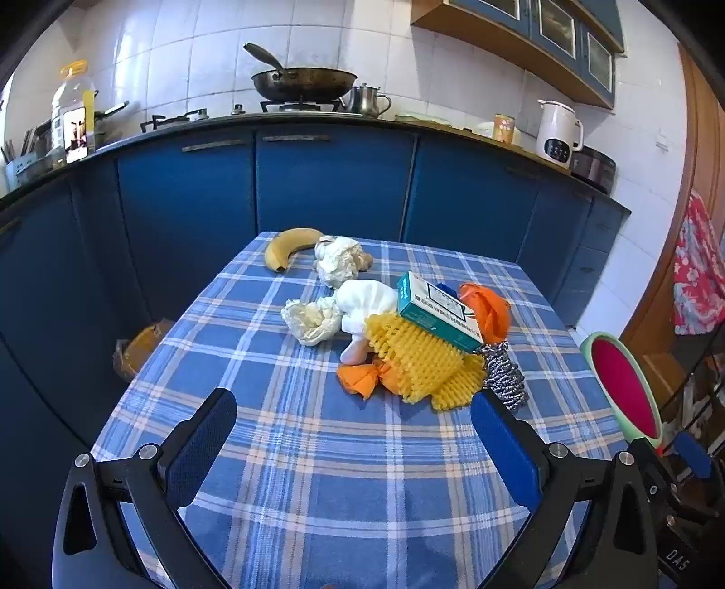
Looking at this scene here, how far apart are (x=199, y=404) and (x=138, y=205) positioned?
2.019 ft

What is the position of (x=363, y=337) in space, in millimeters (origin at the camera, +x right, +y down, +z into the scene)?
(6, 25, 250)

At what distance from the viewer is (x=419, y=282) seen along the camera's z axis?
256mm

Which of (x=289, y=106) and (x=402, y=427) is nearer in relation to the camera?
(x=402, y=427)

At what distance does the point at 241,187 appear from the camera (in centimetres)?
56.9

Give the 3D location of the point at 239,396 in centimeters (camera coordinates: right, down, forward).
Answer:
(-10.4, 7.7, 22.6)

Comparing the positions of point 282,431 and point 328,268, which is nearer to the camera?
point 282,431

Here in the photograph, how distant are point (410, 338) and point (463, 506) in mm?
146

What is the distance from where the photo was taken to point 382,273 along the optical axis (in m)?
0.429

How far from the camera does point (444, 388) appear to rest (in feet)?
0.786

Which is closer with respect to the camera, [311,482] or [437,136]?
[311,482]

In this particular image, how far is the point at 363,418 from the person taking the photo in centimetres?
22.4

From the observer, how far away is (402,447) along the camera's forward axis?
20.3 centimetres

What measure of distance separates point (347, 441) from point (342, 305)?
120mm

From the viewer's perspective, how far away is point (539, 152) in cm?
81.1

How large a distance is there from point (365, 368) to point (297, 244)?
28.6 centimetres

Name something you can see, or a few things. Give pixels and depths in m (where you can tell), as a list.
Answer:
- banana [288, 247]: 0.436 m
- kettle [558, 132]: 0.711 m
- oil bottle [73, 113]
- orange bag [141, 349]: 0.641 m
- steel scourer [505, 376]: 0.220 m
- wok [304, 84]: 0.567 m

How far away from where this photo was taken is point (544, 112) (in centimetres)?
72.6
